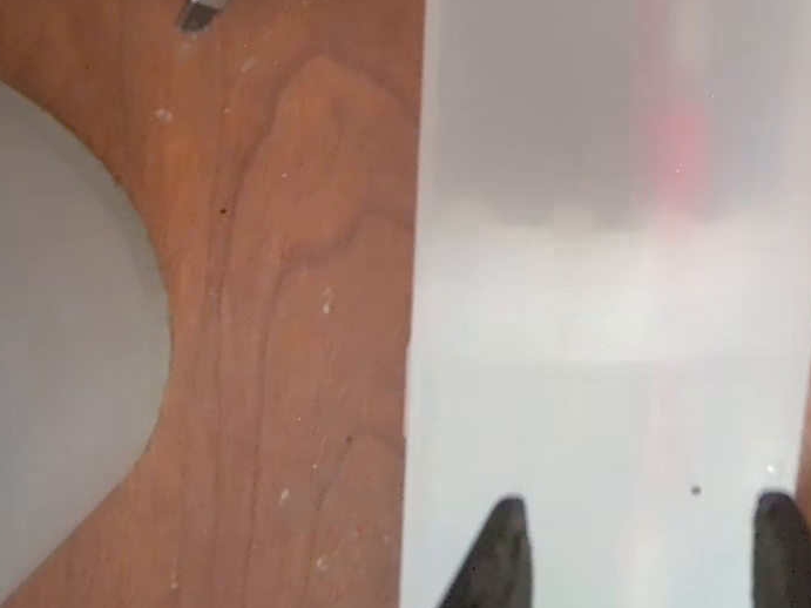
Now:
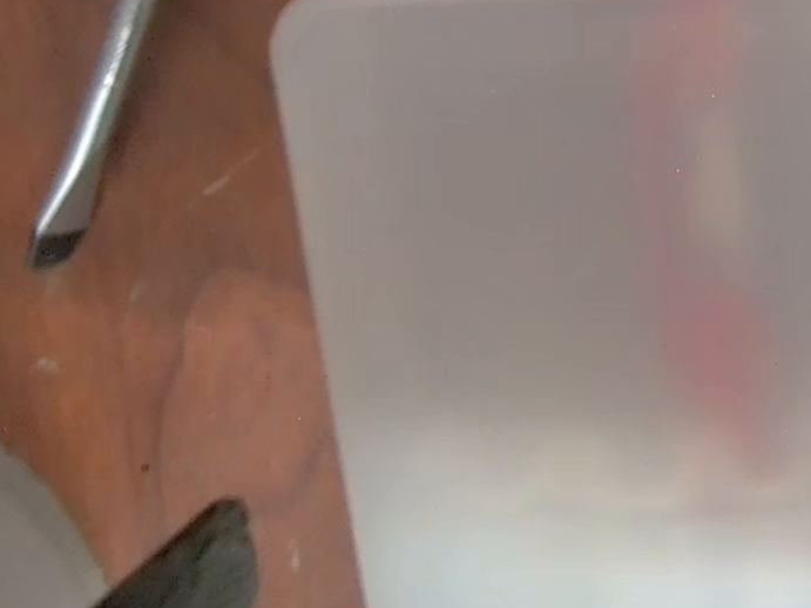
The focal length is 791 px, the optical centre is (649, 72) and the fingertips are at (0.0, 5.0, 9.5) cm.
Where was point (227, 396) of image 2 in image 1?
[300, 161]
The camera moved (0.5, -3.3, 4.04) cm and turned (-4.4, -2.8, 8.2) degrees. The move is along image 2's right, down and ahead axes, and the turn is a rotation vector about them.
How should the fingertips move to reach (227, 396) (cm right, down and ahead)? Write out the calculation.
Same point in image 1: (300, 161)
Lens distortion: small
Corrected for the turn = (300, 161) rotated by (4.4, 2.8, -8.2) degrees = (359, 144)
Disparity in y = 144 - 396 = -252 px
Pixels from centre = 144 - 72 = 72 px
Depth = (focal length · move down - pixels from centre · move ahead) / disparity = (791 · (-3.3) - 72 · 4.04) / (-252) = (-2610.3 - 290.88) / (-252) = -2901.18 / (-252) = 11.5 cm
Right of the camera ≈ -6.1 cm
Down from the camera ≈ 4.4 cm
Offset = (right, down, depth) - fingertips = (-6.1, 4.4, 11.5) - (0.0, 5.0, 9.5) = (-6.1, -0.6, 2.0) cm
Between the fingers? no
